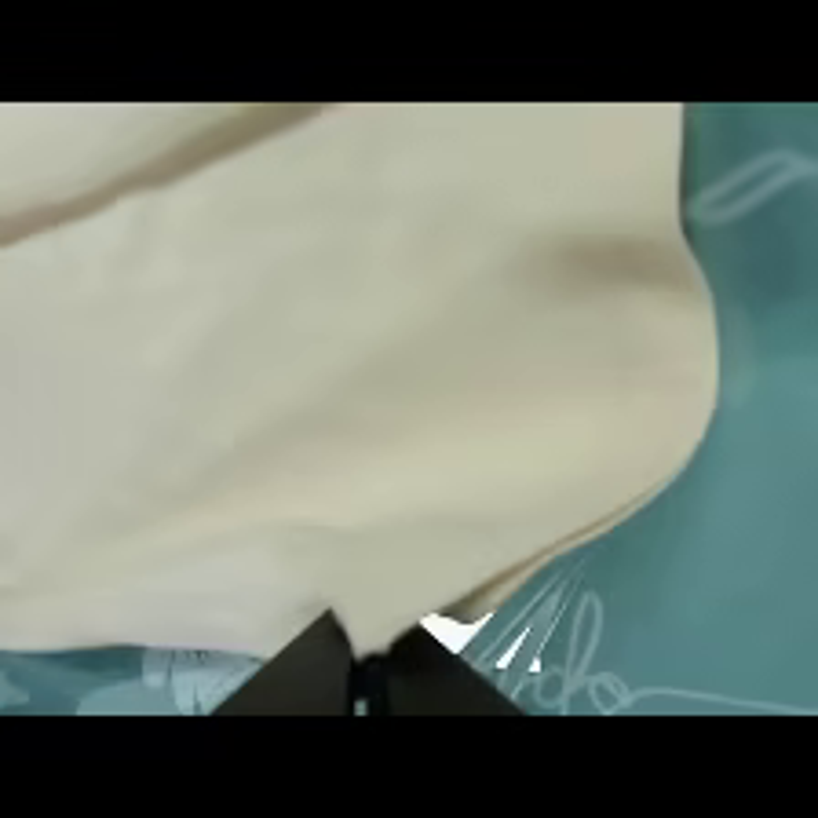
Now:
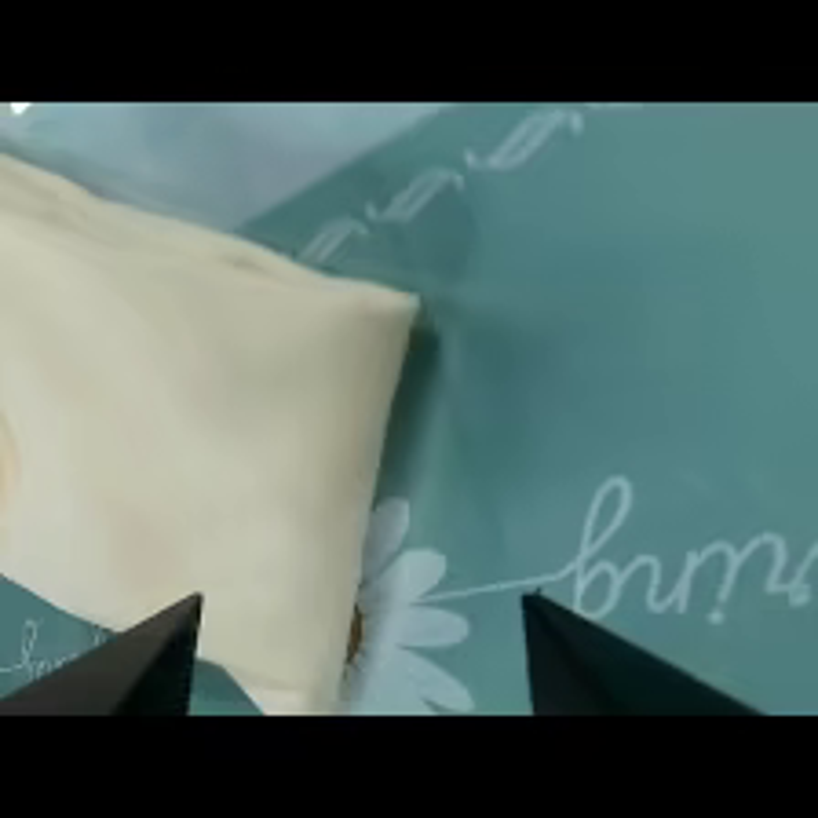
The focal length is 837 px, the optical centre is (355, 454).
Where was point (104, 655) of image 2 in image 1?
on the gripper
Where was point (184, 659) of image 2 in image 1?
on the gripper
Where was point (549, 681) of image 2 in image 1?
on the gripper
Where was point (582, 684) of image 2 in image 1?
on the gripper
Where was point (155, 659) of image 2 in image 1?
on the gripper
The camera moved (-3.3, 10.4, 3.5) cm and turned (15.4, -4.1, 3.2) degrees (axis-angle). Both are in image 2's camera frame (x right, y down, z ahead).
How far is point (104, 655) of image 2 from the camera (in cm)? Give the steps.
In image 1: it moves with the camera, so can't triangulate
Estimated depth ≈ 15.5 cm
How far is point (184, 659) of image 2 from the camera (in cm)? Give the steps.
In image 1: it moves with the camera, so can't triangulate
Estimated depth ≈ 17.9 cm
